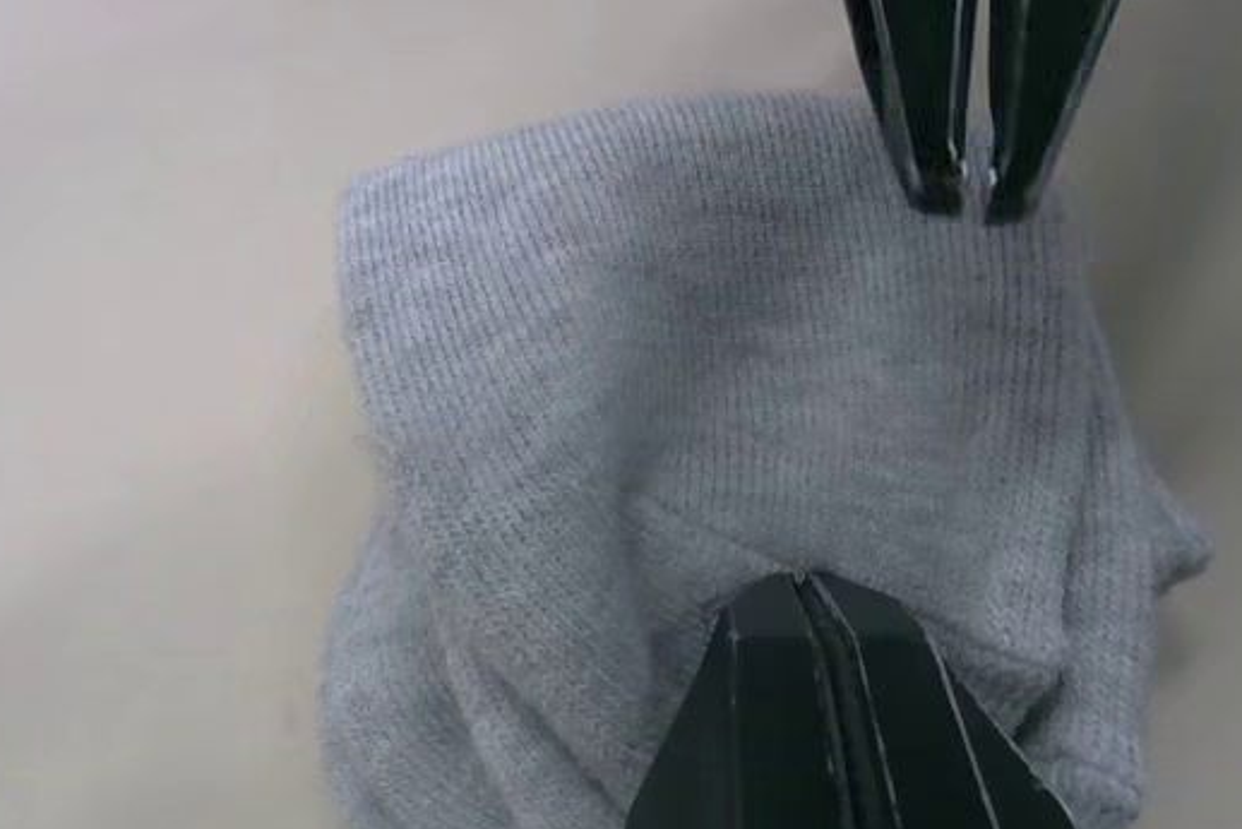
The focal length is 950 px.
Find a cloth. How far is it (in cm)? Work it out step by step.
Location: (673, 356)
Edges: (336, 606), (1122, 411)
Apparent span = sqrt((1122 - 336)**2 + (606 - 411)**2) = 810 px
Physical span ~ 8.5 cm
Distance from the camera = focal length * physical span / apparent span = 950 * 8.5 / 810 = 10.0 cm
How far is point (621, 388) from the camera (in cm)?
9.9
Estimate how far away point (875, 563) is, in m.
0.097
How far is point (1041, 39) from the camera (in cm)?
7.6
